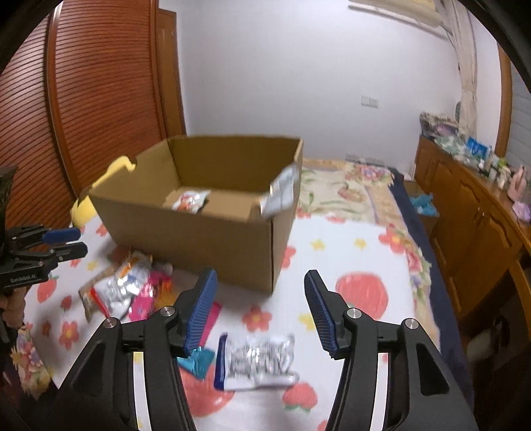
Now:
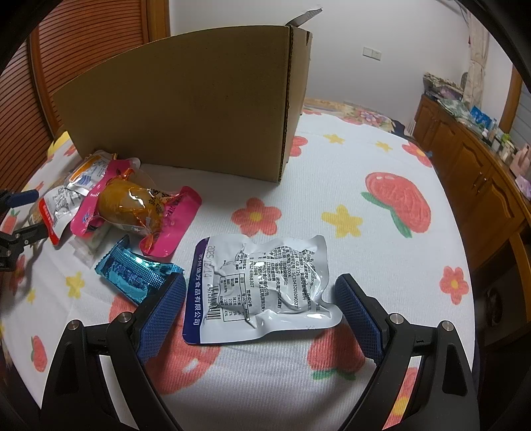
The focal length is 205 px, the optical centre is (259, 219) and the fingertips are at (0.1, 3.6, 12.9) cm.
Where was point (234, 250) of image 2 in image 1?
[242, 342]
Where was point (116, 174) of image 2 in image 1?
[159, 282]
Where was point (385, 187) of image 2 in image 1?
[351, 288]
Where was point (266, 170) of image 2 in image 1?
[263, 286]
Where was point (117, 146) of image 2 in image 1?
[151, 250]
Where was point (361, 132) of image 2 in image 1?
[342, 232]
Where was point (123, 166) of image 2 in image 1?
[163, 274]
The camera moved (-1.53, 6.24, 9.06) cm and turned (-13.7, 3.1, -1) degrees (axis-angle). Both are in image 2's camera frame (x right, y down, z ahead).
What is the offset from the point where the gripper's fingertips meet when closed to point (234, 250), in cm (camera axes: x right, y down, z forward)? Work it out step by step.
Same point in image 1: (242, 342)
Lens distortion: too large to triangulate
Depth ≈ 11.7 cm
Right of the camera = (x − centre x) × depth / focal length = (234 − 259) × 11.7 / 205 = -1.4 cm
Down from the camera = (y − centre y) × depth / focal length = (250 − 219) × 11.7 / 205 = 1.8 cm
From the fingertips = (right, down, depth) − fingertips = (-1.4, 1.8, 11.7) − (0.1, 3.6, 12.9) = (-1.5, -1.8, -1.2) cm
Between the fingers? no
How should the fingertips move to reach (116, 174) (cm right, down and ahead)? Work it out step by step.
Same point in image 1: (159, 282)
Lens distortion: too large to triangulate
Depth ≈ 15.0 cm
Right of the camera ≈ -13.1 cm
Down from the camera ≈ -4.1 cm
From the fingertips = (right, down, depth) − fingertips = (-13.1, -4.1, 15.0) − (0.1, 3.6, 12.9) = (-13.2, -7.7, 2.1) cm
Between the fingers? no
